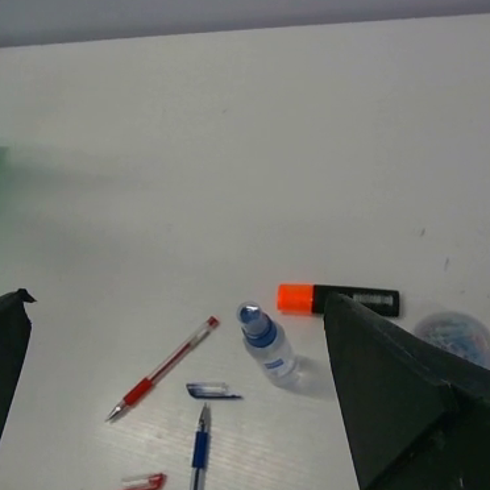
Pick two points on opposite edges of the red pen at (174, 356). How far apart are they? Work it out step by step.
True size ~ 13.7 cm
Edges: (108, 420), (216, 317)
Apparent size = sqrt((216 - 108)**2 + (420 - 317)**2) = 149 px
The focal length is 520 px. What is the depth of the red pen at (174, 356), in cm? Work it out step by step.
Depth = focal length * true size / apparent size = 520 * 13.7 / 149 = 47.8 cm
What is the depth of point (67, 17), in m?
0.780
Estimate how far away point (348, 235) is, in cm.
49.6
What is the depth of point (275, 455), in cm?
41.7
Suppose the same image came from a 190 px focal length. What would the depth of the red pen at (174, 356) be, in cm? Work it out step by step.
Depth = focal length * true size / apparent size = 190 * 13.7 / 149 = 17.5 cm
